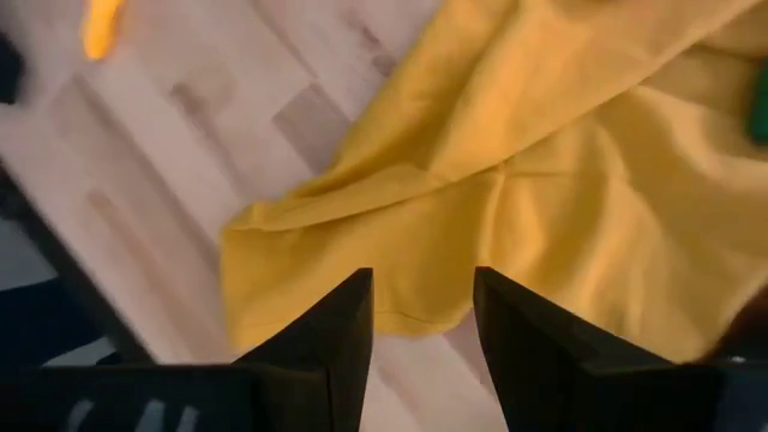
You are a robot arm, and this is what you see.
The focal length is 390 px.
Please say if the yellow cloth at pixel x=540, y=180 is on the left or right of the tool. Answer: right
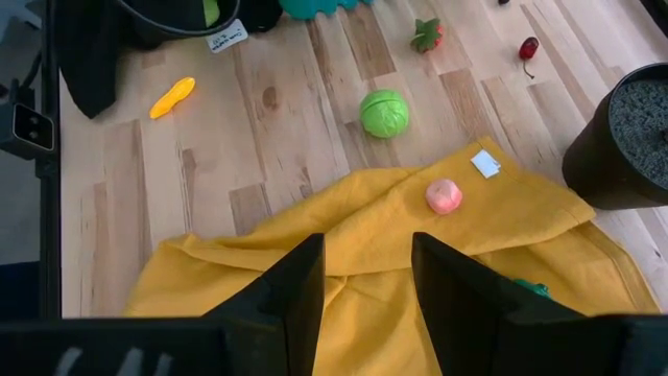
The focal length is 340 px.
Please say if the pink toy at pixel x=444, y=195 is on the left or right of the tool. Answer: right
